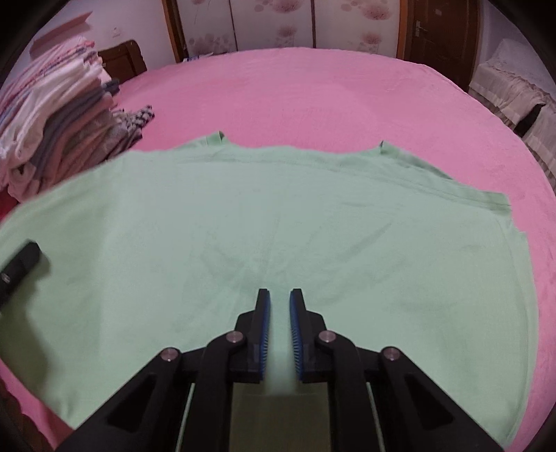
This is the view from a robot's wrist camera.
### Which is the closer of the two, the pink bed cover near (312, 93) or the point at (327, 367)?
the point at (327, 367)

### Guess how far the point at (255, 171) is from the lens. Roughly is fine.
180 mm

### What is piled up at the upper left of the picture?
A stack of folded fabrics

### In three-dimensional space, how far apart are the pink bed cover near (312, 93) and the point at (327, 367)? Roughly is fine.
370 mm

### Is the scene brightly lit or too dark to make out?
Brightly lit

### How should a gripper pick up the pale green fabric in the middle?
Pinch it gently at an edge or corner and lift slowly so it doesn't bunch up.

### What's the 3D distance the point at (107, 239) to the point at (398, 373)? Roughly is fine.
237 mm

